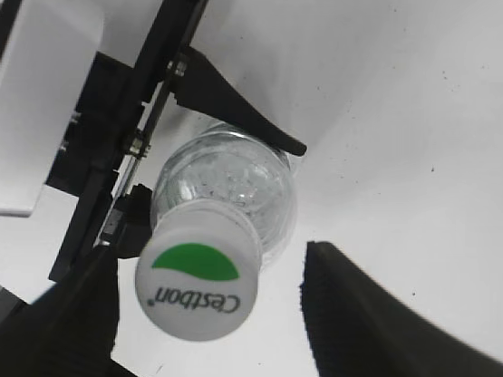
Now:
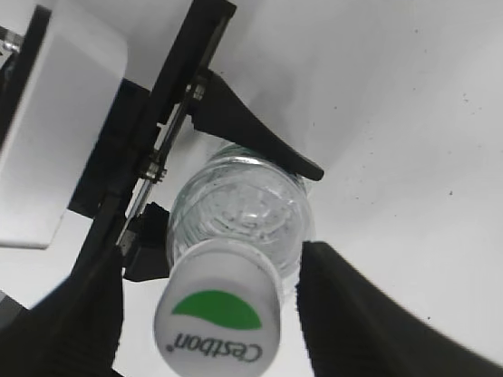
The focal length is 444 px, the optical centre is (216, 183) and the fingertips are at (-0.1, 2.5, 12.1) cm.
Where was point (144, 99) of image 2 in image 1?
[126, 75]
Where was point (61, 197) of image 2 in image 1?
[42, 162]
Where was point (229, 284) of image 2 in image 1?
[207, 237]
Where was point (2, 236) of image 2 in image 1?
out of view
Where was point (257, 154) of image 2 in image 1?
[241, 130]
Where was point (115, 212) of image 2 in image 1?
[100, 188]
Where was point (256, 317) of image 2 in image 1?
[233, 269]
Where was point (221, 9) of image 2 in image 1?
out of view
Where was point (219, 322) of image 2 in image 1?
[198, 275]
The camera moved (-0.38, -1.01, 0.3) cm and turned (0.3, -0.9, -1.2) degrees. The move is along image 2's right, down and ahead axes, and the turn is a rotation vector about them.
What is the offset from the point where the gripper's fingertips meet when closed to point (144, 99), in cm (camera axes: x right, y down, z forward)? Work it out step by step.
Same point in image 1: (126, 75)
Lens distortion: small
With the camera's turn undone = (126, 75) rotated by (-0.3, 0.9, 1.2) degrees = (136, 76)
Parallax in y = 76 − 99 = -23 px
Pixels from centre = 76 − 183 = -107 px
Depth = (focal length × move down − pixels from centre × move ahead) ÷ parallax = (444 × (-1.01) − (-107) × 0.3) ÷ (-23) = (-448.44 − (-32.1)) ÷ (-23) = -416.34 ÷ (-23) = 18.1 cm
Right of the camera = (x − centre x) × depth ÷ focal length = (144 − 216) × 18.1 ÷ 444 = -2.9 cm
Down from the camera = (y − centre y) × depth ÷ focal length = (99 − 183) × 18.1 ÷ 444 = -3.4 cm
Offset = (right, down, depth) − fingertips = (-2.9, -3.4, 18.1) − (-0.1, 2.5, 12.1) = (-2.8, -5.9, 6.0) cm
Between the fingers? no
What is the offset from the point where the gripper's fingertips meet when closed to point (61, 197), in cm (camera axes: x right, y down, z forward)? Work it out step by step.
Same point in image 1: (42, 162)
Lens distortion: small
With the camera's turn undone = (42, 162) rotated by (-0.3, 0.9, 1.2) degrees = (50, 161)
Parallax in y = 161 − 197 = -36 px
Pixels from centre = 161 − 183 = -22 px
Depth = (focal length × move down − pixels from centre × move ahead) ÷ parallax = (444 × (-1.01) − (-22) × 0.3) ÷ (-36) = (-448.44 − (-6.6)) ÷ (-36) = -441.84 ÷ (-36) = 12.3 cm
Right of the camera = (x − centre x) × depth ÷ focal length = (61 − 216) × 12.3 ÷ 444 = -4.3 cm
Down from the camera = (y − centre y) × depth ÷ focal length = (197 − 183) × 12.3 ÷ 444 = 0.4 cm
Offset = (right, down, depth) − fingertips = (-4.3, 0.4, 12.3) − (-0.1, 2.5, 12.1) = (-4.2, -2.1, 0.2) cm
Between the fingers? no
